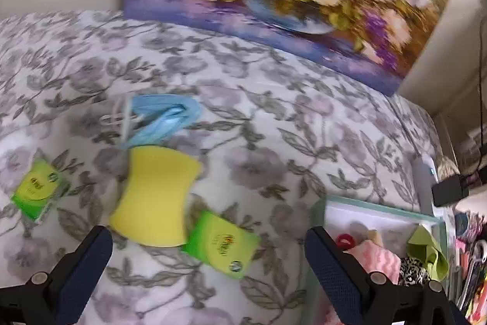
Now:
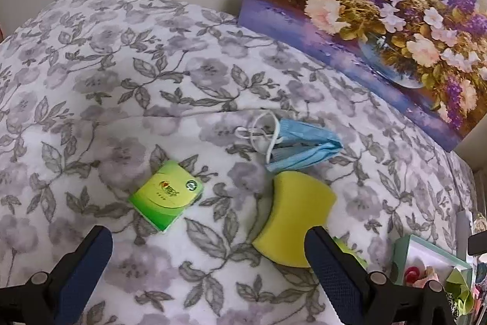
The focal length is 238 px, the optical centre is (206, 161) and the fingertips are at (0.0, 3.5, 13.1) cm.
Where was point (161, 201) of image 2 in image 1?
[31, 195]
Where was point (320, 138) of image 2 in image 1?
[167, 104]
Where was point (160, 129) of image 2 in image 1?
[39, 134]
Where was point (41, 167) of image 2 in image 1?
out of view
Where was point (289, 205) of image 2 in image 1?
[141, 182]
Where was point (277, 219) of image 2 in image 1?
[130, 198]
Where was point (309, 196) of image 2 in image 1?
[162, 169]
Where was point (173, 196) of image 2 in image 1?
[39, 189]
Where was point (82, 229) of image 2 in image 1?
out of view
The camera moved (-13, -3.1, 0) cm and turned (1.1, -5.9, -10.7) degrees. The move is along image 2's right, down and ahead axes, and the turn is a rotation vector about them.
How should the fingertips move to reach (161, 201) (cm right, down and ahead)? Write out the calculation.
In image 1: (31, 195)
Lens distortion: too large to triangulate
Depth by eye ≈ 22.4 cm
Right of the camera = (x - centre x) × depth / focal length = (161 - 206) × 22.4 / 238 = -4.2 cm
Down from the camera = (y - centre y) × depth / focal length = (201 - 161) × 22.4 / 238 = 3.8 cm
Offset = (right, down, depth) - fingertips = (-4.2, 3.8, 22.4) - (0.0, 3.5, 13.1) = (-4.2, 0.3, 9.3) cm
Between the fingers? no
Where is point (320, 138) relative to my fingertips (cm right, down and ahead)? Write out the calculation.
In image 1: (167, 104)
Lens distortion: too large to triangulate
Depth by eye ≈ 23.7 cm
Right of the camera ≈ 12.4 cm
Down from the camera ≈ -2.5 cm
Offset = (right, down, depth) - fingertips = (12.4, -2.5, 23.7) - (0.0, 3.5, 13.1) = (12.4, -6.0, 10.6) cm
Between the fingers? no
